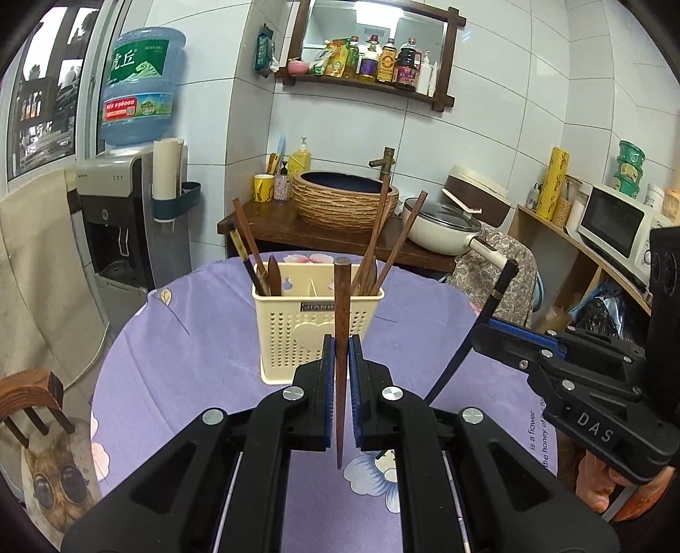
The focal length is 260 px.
[request] What's the distance to the wooden counter at (272,230) from the camera position? Use a full sentence.
[reply] The z-distance from the camera to the wooden counter at (272,230) is 78.2 cm.
[request] What distance is the woven basin at (344,200) from the camera at? Use a full sentence.
[reply] Along the camera's viewing axis, the woven basin at (344,200) is 74.8 cm out.
[request] Which is closer: the cream perforated utensil holder at (317,326), the purple flowered tablecloth at (204,353)? Use a full sentence.
[reply] Of the purple flowered tablecloth at (204,353) and the cream perforated utensil holder at (317,326), the one nearer the lens is the cream perforated utensil holder.
[request] Report the depth value at the white pan at (442,230). Answer in a sentence.
[reply] The distance from the camera to the white pan at (442,230) comes out to 73.4 cm.
